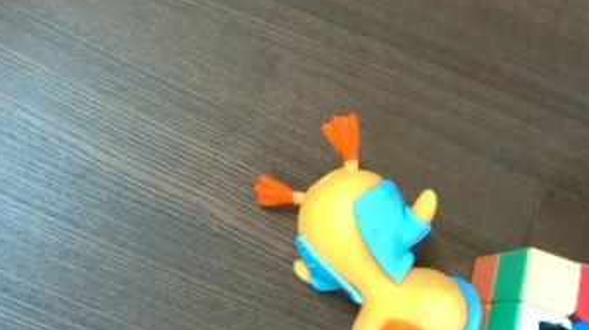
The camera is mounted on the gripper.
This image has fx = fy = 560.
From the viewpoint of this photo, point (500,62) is 33.4 centimeters away.
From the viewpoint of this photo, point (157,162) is 28.1 centimeters away.
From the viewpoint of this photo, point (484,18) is 34.1 centimeters away.
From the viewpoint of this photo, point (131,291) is 26.2 centimeters away.
